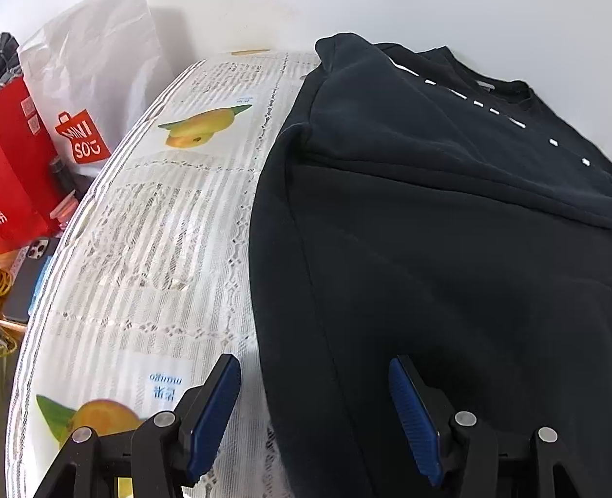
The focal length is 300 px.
1. How far is the black sweatshirt at (465, 256) from me, looking through this camera?
roughly 153 mm
2. Depth order question: does the surface at (490, 54) come after the surface at (187, 439) going away from the camera? Write 1 for yes and 0 for no.
1
3. What's the camera depth reading for the surface at (133, 383)?
roughly 106 mm
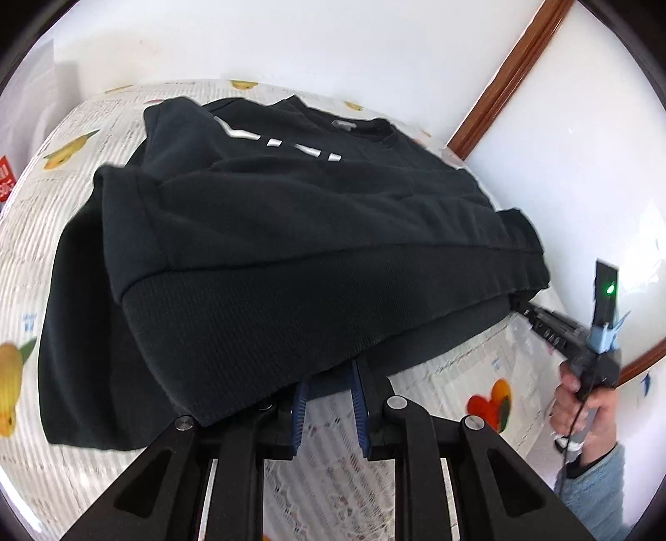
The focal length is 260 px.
4. How far is the fruit-print tablecloth at (479, 375) from me, looking through this camera?
roughly 175 mm
5. Depth order question: does the surface at (350, 93) come after the surface at (162, 192) going away from the camera? Write 1 for yes and 0 for no.
1
6. What's the camera depth reading for the surface at (179, 146)?
roughly 143 mm
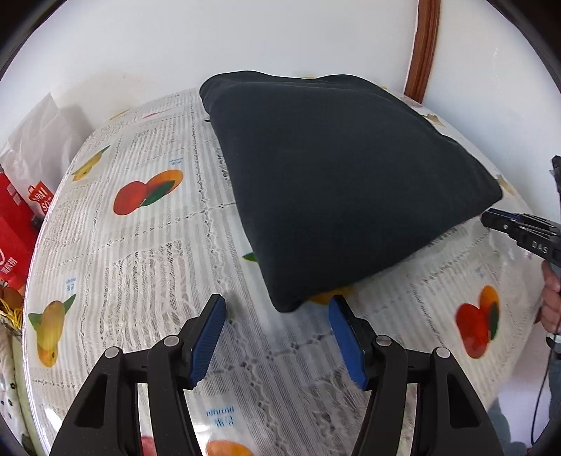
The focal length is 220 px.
7. How far is the surface at (165, 206) from me, looking through this camera?
roughly 169 mm
8. Depth order question: does the tabletop at (147, 246) come after the surface at (172, 92) going away from the camera? Write 1 for yes and 0 for no.
0
9. What's the camera depth reading for the surface at (258, 176)?
roughly 125 mm
